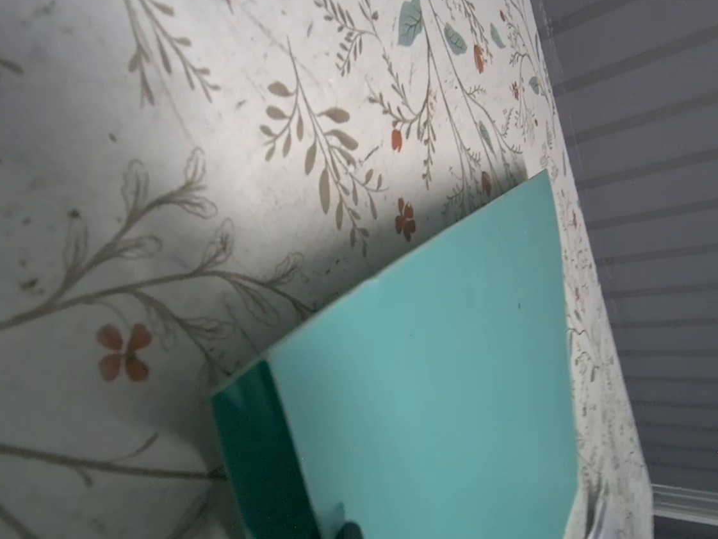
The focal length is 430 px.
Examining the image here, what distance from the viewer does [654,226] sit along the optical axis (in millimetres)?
539

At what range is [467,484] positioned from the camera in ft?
0.517

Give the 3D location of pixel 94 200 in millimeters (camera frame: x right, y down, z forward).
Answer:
(-53, -13, 84)

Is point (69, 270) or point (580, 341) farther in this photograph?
point (580, 341)

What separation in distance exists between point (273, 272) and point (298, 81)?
0.059 meters

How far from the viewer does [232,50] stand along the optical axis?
0.119 meters

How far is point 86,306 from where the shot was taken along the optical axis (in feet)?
0.260

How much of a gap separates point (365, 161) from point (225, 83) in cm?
6.2

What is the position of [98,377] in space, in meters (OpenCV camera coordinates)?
(-0.050, 0.020, 0.079)

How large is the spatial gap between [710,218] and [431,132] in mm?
462

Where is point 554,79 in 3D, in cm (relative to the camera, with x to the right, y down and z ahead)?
(20.4, -18.6, 48.5)

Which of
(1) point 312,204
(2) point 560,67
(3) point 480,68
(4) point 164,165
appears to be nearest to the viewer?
(4) point 164,165

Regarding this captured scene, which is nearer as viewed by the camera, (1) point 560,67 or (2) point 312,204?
(2) point 312,204

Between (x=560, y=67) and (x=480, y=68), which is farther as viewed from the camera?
(x=560, y=67)

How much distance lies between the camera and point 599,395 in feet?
1.596

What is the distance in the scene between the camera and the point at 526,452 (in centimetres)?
22.5

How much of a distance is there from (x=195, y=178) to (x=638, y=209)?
566mm

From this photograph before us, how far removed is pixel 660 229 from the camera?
0.539 metres

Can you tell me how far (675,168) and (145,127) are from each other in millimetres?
558

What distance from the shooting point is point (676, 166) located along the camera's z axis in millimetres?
493

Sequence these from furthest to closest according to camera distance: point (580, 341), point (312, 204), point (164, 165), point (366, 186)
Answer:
1. point (580, 341)
2. point (366, 186)
3. point (312, 204)
4. point (164, 165)

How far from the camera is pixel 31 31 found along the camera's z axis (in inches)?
3.12

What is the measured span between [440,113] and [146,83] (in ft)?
0.516
